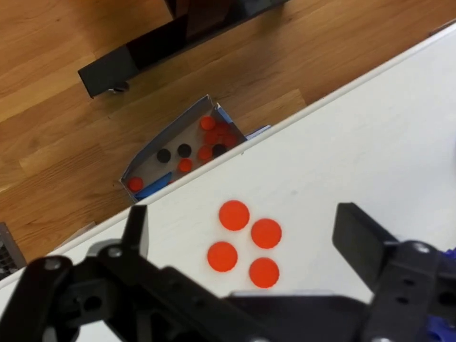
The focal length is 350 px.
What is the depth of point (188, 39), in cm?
80.3
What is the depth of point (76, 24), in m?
0.96
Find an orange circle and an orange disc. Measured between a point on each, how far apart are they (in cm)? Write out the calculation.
Orange circle: pixel (263, 267), depth ~ 36.8 cm
Orange disc: pixel (233, 214), depth ~ 36.2 cm
Offset across the image ~ 6.5 cm
Depth offset = 36.8 - 36.2 = 0.6 cm
Distance = sqrt(offset across the image**2 + depth offset**2) = sqrt(6.5**2 + 0.6**2) = 6.5 cm
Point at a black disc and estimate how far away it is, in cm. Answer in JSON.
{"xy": [185, 150], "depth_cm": 78.3}
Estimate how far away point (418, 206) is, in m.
0.37
